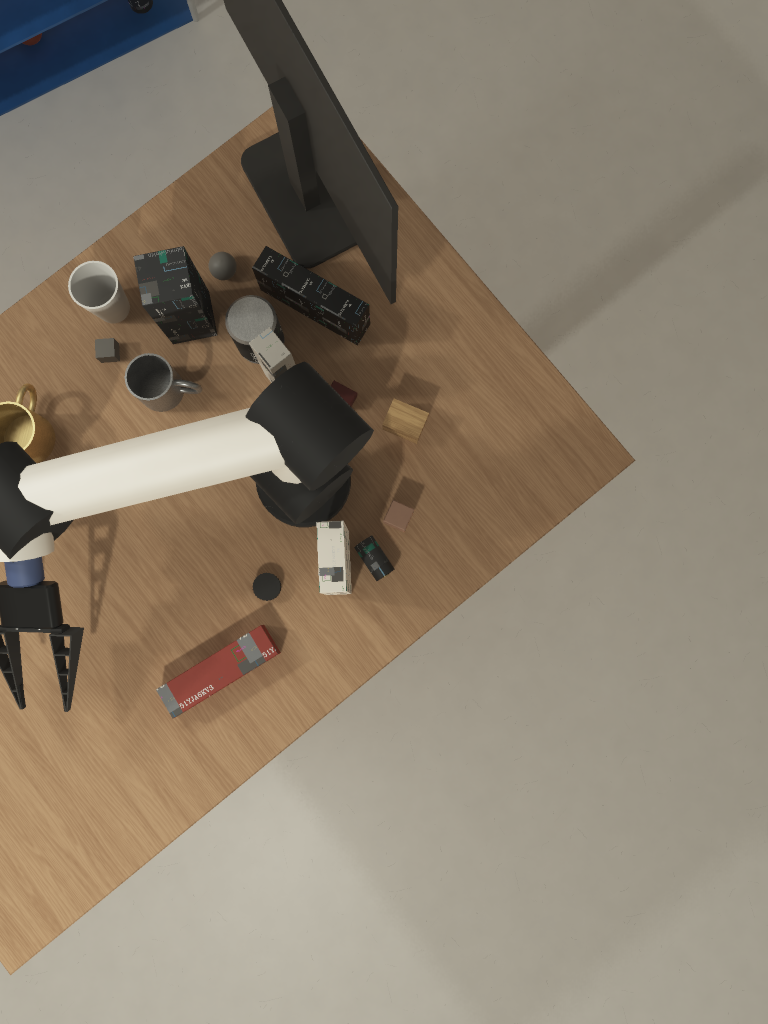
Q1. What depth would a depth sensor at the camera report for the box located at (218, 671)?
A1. 136 cm.

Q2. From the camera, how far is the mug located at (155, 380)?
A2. 144 cm.

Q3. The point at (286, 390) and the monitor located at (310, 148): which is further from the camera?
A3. The monitor located at (310, 148).

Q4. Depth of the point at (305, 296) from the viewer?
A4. 136 cm.

